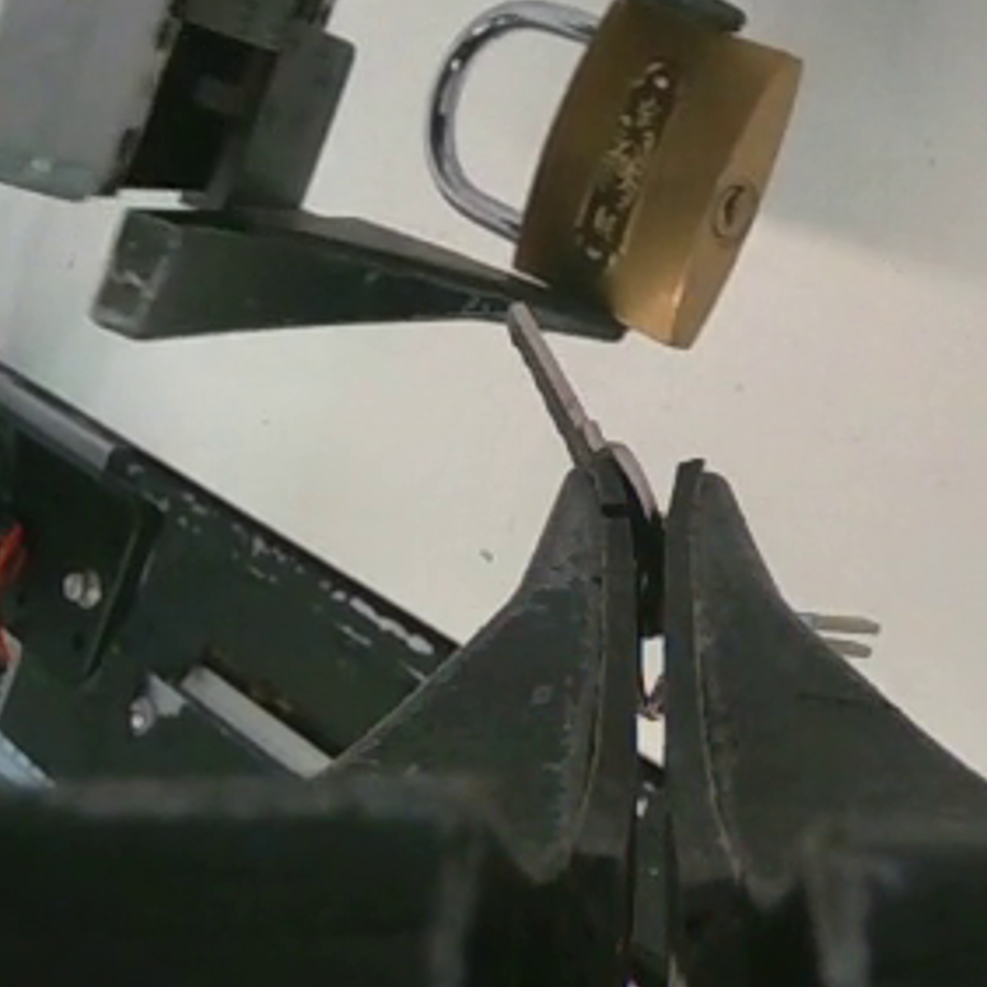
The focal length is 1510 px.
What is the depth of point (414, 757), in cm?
7.7
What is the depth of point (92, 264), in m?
0.60
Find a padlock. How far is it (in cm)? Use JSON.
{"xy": [631, 222], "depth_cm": 32.6}
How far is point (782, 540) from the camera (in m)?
0.40
